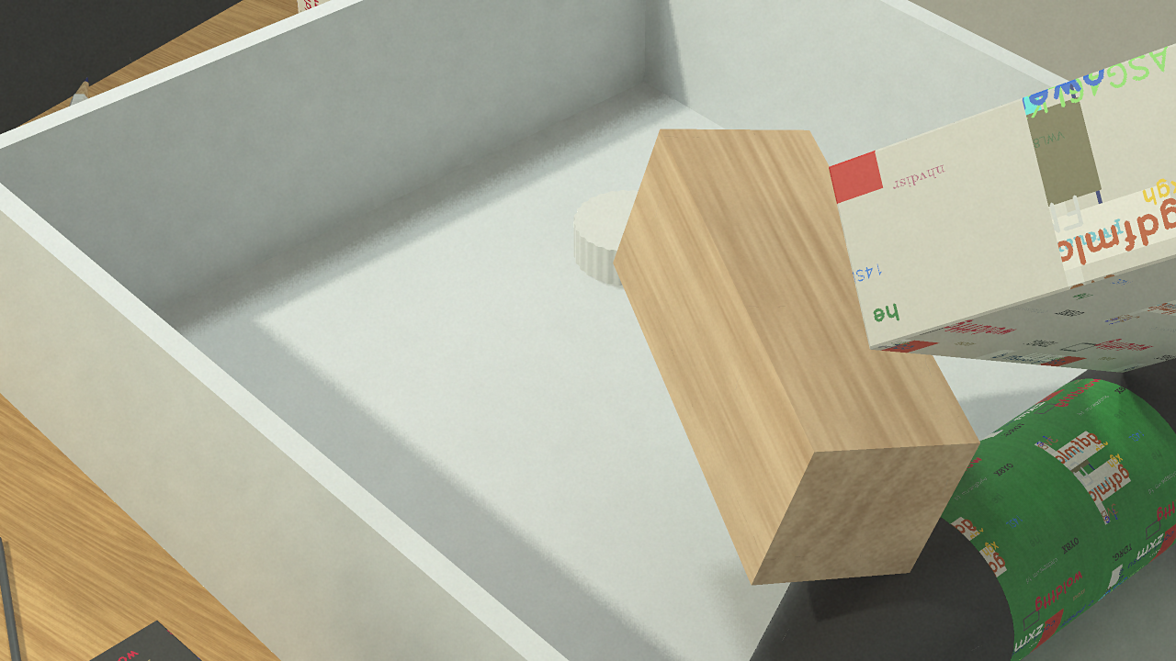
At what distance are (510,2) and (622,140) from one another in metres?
0.10

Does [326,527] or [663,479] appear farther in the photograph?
[663,479]

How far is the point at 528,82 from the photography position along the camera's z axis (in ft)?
3.64

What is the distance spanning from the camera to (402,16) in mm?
1027

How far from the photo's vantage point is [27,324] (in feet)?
2.97

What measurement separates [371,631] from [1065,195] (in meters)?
0.29

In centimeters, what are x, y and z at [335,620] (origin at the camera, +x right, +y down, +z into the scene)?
(-9.1, 10.4, 78.4)

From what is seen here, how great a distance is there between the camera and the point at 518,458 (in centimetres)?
93.1

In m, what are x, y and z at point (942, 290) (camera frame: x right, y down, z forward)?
(0.108, -0.012, 0.665)

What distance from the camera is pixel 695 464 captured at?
0.93 meters

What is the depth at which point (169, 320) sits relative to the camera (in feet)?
3.30

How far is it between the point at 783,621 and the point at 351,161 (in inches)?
14.89

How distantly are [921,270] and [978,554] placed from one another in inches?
6.11

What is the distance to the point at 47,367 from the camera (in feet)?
2.98

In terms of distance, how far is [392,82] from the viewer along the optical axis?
104.3 cm

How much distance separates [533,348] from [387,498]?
4.61 inches

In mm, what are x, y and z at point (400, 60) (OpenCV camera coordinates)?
(-90, -129, 1039)

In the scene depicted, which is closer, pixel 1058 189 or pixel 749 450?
pixel 1058 189

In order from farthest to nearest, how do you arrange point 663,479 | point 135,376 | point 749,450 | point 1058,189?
1. point 663,479
2. point 135,376
3. point 749,450
4. point 1058,189

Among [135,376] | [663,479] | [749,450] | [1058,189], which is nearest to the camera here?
[1058,189]

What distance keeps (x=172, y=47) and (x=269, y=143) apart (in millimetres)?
223

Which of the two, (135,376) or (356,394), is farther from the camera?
(356,394)

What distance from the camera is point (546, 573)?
2.875ft
